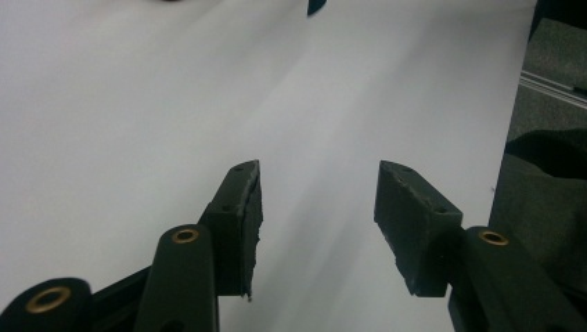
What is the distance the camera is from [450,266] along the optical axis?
2.90 inches

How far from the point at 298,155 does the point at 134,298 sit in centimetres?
14.9

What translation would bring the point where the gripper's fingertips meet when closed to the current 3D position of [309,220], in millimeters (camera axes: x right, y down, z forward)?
(0, 25, 68)

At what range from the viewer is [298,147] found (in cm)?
20.8

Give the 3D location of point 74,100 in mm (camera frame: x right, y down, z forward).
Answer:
(-164, -49, 223)

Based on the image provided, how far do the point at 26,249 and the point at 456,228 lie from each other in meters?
0.214

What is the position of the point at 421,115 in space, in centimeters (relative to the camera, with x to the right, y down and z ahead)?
(9.7, -3.8, 22.6)

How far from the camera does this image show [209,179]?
0.193 metres

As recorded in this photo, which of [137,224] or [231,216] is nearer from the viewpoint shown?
[231,216]

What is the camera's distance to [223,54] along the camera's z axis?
0.253 meters

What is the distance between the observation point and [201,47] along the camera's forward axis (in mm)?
257

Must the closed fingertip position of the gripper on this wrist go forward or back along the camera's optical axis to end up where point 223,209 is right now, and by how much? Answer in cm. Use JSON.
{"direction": "back", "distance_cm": 3.7}

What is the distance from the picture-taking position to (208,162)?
19.9cm

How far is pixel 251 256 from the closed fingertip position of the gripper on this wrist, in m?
0.040

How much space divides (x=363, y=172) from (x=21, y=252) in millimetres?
206

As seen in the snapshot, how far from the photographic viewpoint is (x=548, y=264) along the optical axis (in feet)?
0.916

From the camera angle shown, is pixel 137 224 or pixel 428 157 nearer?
pixel 137 224

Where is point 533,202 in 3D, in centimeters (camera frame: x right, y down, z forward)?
(25.1, 3.8, 31.1)

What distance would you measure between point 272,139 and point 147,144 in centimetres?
8.5

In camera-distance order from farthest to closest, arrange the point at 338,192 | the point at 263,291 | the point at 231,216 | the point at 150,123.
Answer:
the point at 150,123 > the point at 338,192 > the point at 263,291 > the point at 231,216

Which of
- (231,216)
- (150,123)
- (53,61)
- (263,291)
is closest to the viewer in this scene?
(231,216)

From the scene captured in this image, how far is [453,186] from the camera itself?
19.7cm

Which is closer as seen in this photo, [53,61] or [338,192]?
[338,192]

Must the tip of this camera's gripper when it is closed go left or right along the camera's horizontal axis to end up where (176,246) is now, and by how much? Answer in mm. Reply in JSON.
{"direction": "left", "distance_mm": 35}

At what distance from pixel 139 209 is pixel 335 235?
119 mm

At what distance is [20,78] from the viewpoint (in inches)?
9.18

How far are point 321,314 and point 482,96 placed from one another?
208mm
